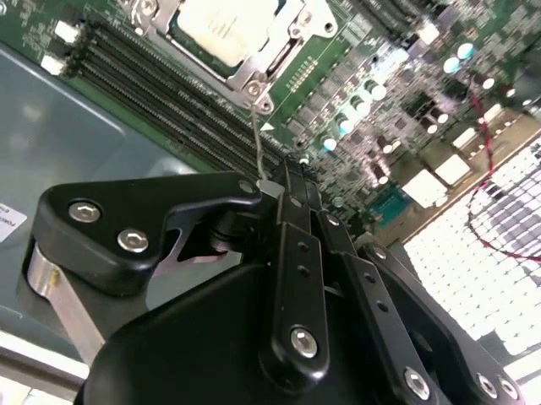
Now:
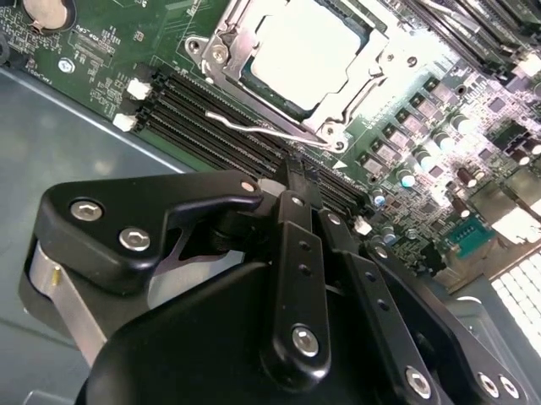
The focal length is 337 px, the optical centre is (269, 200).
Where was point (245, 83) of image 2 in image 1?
[174, 37]
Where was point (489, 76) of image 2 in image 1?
[394, 44]
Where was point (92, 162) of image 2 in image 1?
[21, 106]
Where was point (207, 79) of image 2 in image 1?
[137, 31]
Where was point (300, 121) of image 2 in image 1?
[226, 79]
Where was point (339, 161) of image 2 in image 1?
[266, 123]
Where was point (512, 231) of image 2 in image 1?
[423, 196]
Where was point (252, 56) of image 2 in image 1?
[178, 10]
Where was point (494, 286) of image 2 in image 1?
[405, 248]
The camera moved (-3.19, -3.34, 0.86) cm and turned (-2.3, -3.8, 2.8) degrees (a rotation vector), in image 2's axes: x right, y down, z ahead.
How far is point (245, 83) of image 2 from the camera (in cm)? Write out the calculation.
Match in image 1: (174, 37)
Lens distortion: small
With the camera's turn undone = (174, 37) rotated by (2.3, 3.8, -2.8) degrees = (188, 27)
Shift in x = 188 - 245 = -57 px
Pixels from centre = 188 - 269 = -81 px
Depth = (focal length * move right - pixels from centre * move ahead) / shift = (337 * (-3.19) - (-81) * 0.86) / (-57) = (-1075.03 - (-69.66)) / (-57) = -1005.37 / (-57) = 17.6 cm
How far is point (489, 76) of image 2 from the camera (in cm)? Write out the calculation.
Match in image 1: (394, 44)
Lens distortion: small
With the camera's turn undone = (394, 44) rotated by (2.3, 3.8, -2.8) degrees = (414, 16)
Shift in x = 414 - 489 = -75 px
Pixels from centre = 414 - 269 = 145 px
Depth = (focal length * move right - pixels from centre * move ahead) / shift = (337 * (-3.19) - 145 * 0.86) / (-75) = (-1075.03 - 124.7) / (-75) = -1199.73 / (-75) = 16.0 cm
